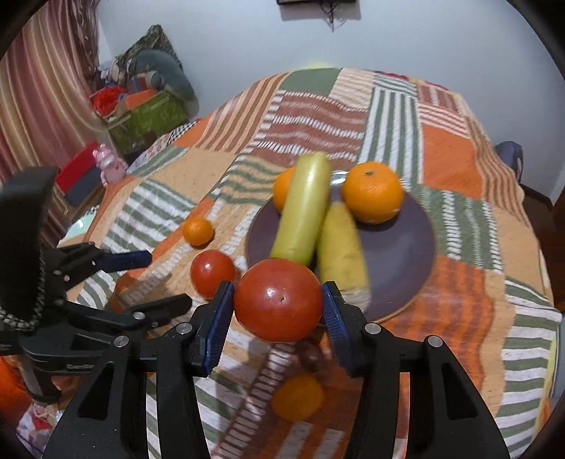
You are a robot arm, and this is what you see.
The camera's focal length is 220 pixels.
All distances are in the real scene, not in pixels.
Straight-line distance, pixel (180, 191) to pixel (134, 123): 1179 mm.
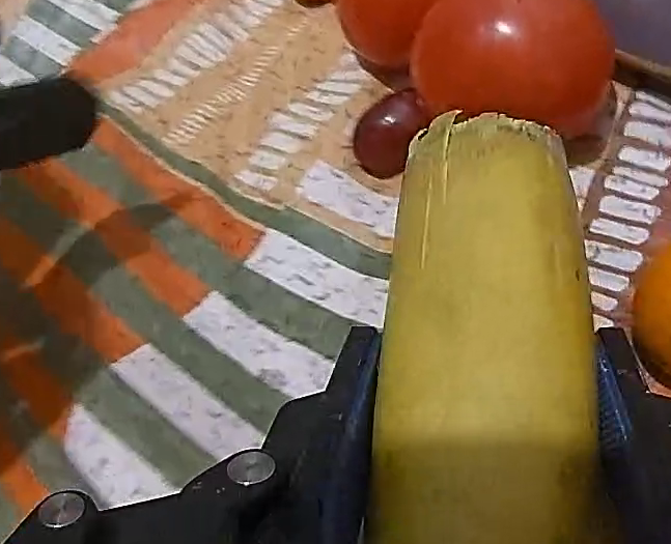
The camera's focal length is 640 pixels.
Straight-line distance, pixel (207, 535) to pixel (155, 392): 76 mm.
